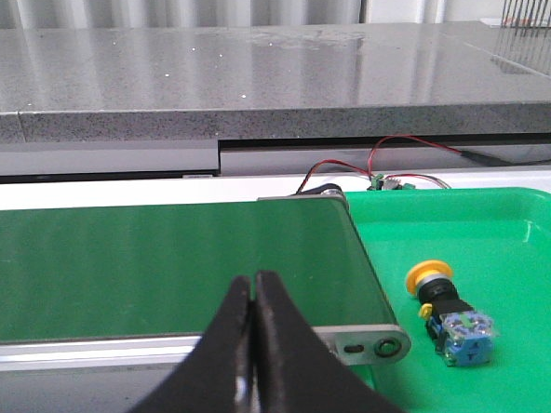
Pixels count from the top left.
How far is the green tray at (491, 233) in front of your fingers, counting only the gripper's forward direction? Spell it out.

three hundred twenty-two millimetres

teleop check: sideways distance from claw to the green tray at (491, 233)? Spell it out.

two hundred thirty-seven millimetres to the right

